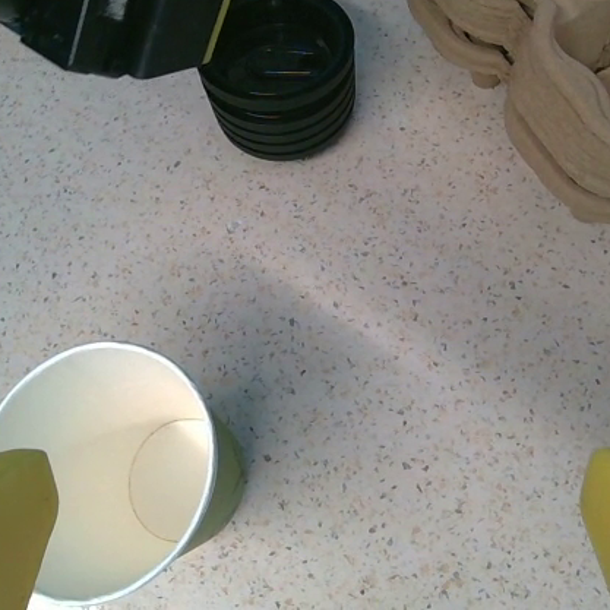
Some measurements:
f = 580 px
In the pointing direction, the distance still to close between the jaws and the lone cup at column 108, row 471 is 13.7 centimetres.
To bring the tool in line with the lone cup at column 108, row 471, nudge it left.
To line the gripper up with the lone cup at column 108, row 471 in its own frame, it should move 9.9 centimetres to the left and 14.2 centimetres down.
